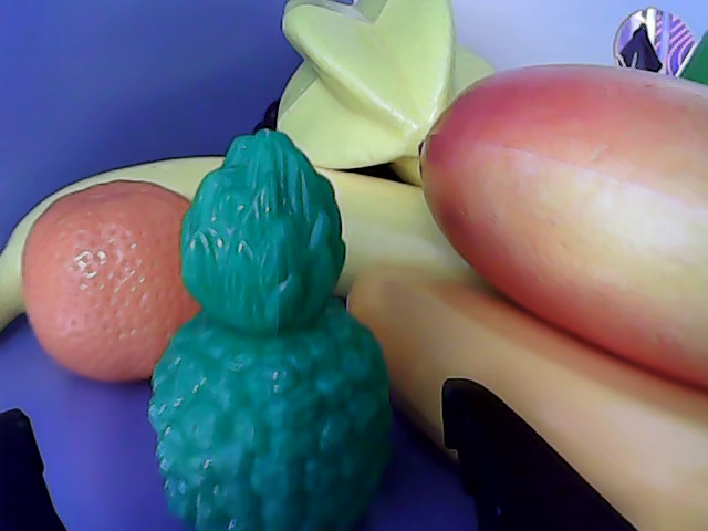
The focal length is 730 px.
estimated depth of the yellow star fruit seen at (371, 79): 7.1 in
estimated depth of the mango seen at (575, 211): 4.5 in
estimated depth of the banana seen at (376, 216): 7.2 in
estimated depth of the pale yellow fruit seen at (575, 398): 4.6 in
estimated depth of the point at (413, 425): 5.9 in
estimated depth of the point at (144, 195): 6.5 in
